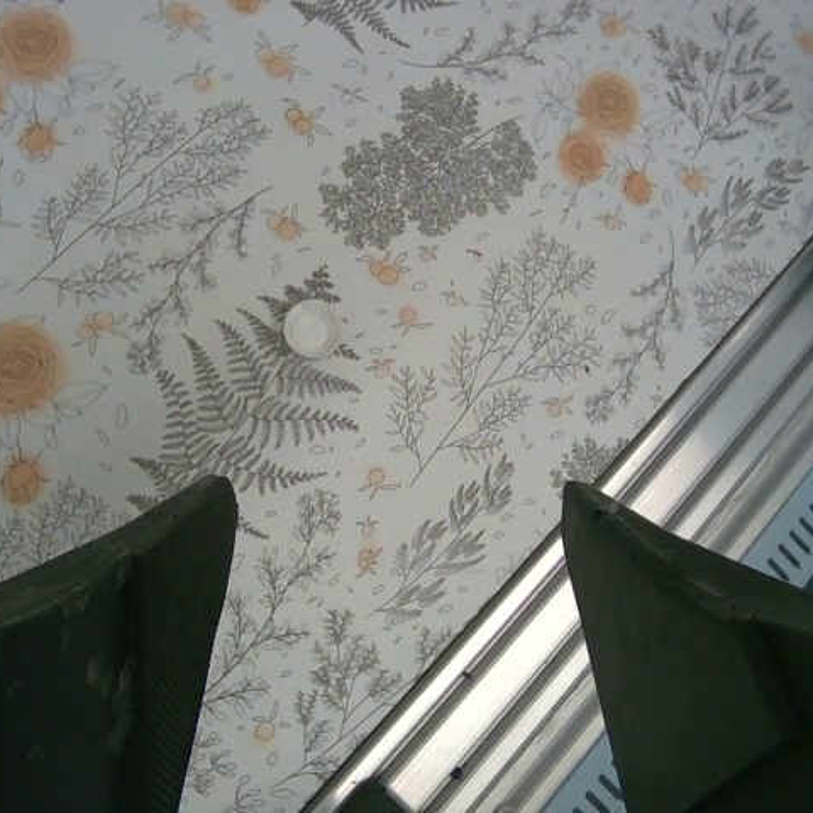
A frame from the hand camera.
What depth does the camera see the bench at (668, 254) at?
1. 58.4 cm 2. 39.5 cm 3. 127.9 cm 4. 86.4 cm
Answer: 2.
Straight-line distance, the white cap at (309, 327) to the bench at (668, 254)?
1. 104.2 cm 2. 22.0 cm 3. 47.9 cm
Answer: 2.
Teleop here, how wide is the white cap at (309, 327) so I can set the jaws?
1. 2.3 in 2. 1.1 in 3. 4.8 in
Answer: 2.
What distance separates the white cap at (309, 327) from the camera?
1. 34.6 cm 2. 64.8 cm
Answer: 1.
